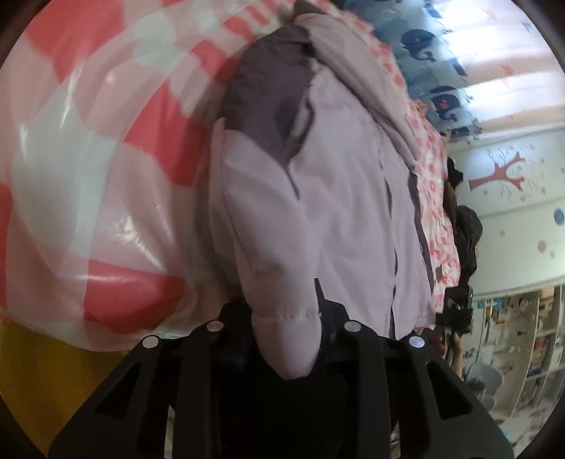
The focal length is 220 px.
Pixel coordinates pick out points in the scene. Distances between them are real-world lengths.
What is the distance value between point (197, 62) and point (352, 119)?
0.811 ft

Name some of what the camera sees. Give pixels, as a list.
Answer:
- lilac sleeve cuff (289,339)
- red tree sticker (494,176)
- lilac padded jacket (338,198)

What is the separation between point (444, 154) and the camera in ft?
3.71

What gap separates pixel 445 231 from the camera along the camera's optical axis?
3.004 feet

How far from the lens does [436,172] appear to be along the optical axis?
3.377ft

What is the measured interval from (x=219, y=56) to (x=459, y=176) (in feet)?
7.12

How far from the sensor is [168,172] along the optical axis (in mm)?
123

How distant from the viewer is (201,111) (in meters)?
0.15

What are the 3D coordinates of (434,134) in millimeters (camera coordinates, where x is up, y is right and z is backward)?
(667, 1063, -1115)

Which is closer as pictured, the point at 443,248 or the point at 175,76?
the point at 175,76

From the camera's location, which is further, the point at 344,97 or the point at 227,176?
the point at 344,97

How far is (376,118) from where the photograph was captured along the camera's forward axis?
41.8cm

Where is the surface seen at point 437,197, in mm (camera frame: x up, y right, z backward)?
(193, 895, -1001)

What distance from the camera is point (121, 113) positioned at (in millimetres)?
95

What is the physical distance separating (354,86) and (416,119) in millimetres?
852

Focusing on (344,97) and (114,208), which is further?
(344,97)

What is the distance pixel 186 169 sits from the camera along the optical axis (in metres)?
0.13

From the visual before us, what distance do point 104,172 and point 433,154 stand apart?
1464mm
